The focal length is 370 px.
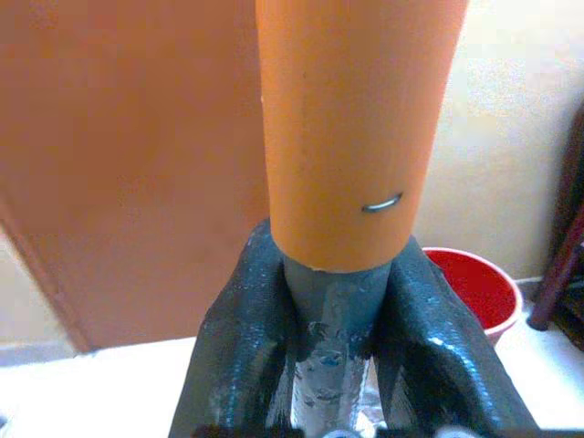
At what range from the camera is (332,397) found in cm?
8.6

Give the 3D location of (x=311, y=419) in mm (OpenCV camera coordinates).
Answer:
(4, 51, 94)

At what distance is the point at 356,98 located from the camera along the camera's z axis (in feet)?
0.174

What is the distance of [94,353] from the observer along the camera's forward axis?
1022mm

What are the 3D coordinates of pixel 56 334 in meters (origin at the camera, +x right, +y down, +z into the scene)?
(-0.631, 0.303, 0.967)

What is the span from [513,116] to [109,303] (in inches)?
41.16

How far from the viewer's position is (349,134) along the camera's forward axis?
0.182ft

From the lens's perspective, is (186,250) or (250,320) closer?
(250,320)

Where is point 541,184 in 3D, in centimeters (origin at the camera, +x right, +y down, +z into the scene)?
(59.3, -8.3, 89.2)

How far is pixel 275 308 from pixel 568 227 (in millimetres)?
1059

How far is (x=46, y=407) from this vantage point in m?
0.912

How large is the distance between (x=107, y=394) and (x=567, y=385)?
1.106 meters

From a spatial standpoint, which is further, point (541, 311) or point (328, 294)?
point (541, 311)

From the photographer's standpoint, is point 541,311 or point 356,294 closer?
point 356,294

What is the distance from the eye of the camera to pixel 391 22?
0.048m

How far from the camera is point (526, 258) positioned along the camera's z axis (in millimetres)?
1021

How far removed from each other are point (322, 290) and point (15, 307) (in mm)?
1117

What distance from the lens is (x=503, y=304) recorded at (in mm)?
785

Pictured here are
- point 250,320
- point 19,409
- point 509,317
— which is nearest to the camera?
point 250,320

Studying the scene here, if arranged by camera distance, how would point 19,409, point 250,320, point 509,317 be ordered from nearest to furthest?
point 250,320 < point 509,317 < point 19,409

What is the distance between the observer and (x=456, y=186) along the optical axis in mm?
870

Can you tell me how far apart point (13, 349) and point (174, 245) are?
560 millimetres

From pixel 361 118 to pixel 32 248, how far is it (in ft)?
3.283
